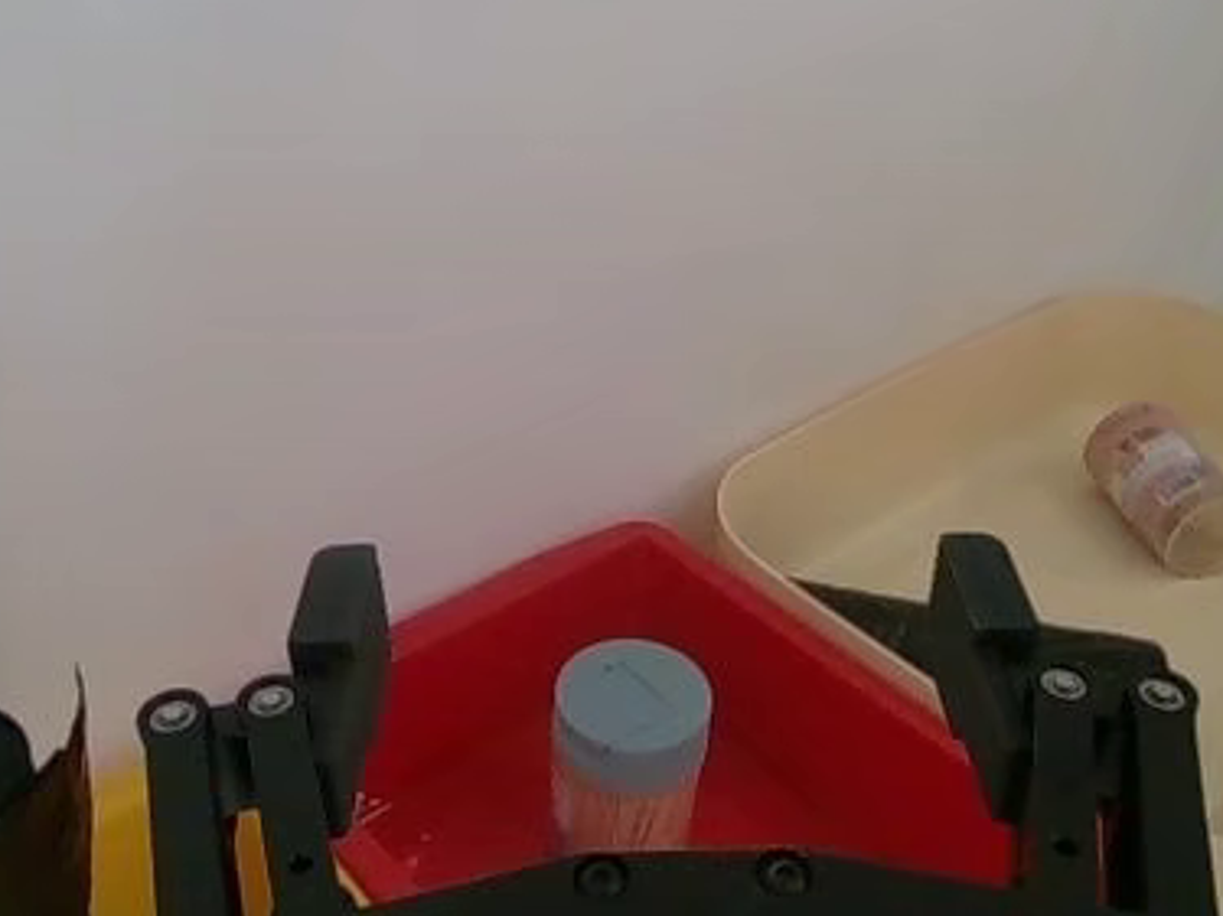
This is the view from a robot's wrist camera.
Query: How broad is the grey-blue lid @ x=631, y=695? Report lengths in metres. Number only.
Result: 0.048
